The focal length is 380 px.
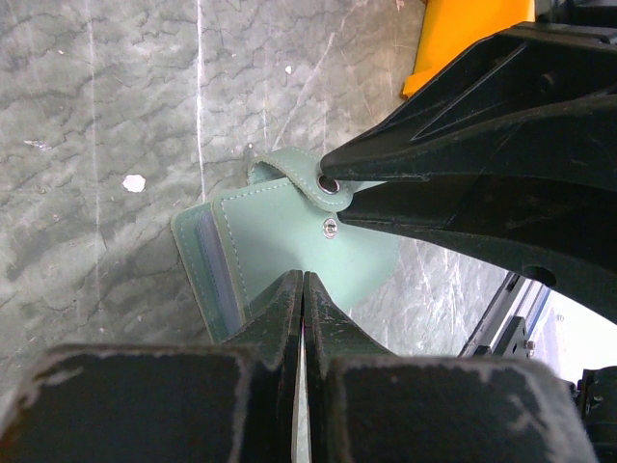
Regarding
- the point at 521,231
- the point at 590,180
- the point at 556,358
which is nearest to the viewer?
the point at 590,180

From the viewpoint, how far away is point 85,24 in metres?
0.123

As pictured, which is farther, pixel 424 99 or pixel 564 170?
pixel 424 99

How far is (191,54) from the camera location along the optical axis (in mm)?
150

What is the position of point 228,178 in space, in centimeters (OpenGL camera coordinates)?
(-3.4, 2.4, -16.2)

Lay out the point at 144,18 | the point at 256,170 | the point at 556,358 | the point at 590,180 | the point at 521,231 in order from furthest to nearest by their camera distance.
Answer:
the point at 556,358
the point at 256,170
the point at 144,18
the point at 521,231
the point at 590,180

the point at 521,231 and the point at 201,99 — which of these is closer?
the point at 521,231

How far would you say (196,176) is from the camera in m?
0.151

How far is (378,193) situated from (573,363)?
0.645 m

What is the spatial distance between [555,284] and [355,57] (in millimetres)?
171

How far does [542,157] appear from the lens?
9.1 centimetres

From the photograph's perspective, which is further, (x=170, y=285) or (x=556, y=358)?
(x=556, y=358)

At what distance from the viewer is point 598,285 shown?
4.01 inches

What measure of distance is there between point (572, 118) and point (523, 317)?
0.443 m

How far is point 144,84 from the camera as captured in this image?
13.7 centimetres

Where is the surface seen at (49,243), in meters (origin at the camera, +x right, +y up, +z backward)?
(-0.080, -0.003, -0.116)

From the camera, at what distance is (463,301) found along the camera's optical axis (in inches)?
13.00

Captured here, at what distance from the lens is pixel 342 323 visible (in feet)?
0.301

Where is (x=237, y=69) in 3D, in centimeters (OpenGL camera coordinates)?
(-3.1, 7.2, -16.6)

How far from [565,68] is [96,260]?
153mm

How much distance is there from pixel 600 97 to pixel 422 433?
83 millimetres

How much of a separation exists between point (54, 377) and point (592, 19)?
0.493 ft

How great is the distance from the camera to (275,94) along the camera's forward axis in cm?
18.1
